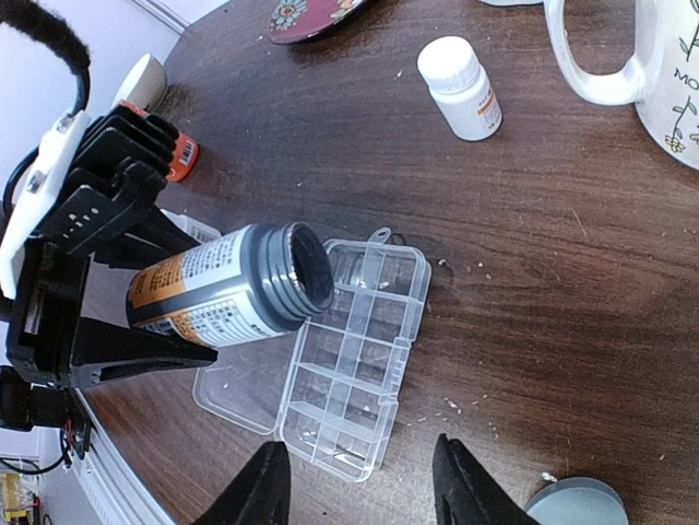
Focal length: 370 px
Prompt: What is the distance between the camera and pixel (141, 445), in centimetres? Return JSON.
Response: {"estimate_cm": 30}

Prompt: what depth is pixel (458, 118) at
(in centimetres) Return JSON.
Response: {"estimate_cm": 19}

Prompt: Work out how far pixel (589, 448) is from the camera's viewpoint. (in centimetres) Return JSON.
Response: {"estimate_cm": 13}

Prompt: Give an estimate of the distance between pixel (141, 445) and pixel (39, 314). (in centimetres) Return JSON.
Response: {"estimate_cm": 27}

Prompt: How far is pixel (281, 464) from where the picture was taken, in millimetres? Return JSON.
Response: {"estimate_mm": 84}

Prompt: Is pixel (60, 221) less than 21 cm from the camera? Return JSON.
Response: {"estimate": true}

